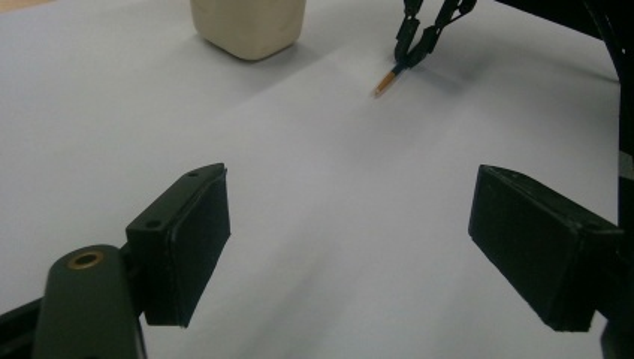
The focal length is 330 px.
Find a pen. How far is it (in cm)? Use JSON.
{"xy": [385, 81], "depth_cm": 29.8}
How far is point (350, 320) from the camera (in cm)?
16.1
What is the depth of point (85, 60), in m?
0.257
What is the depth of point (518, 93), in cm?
33.1
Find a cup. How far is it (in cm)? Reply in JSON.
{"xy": [250, 26], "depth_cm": 26.0}
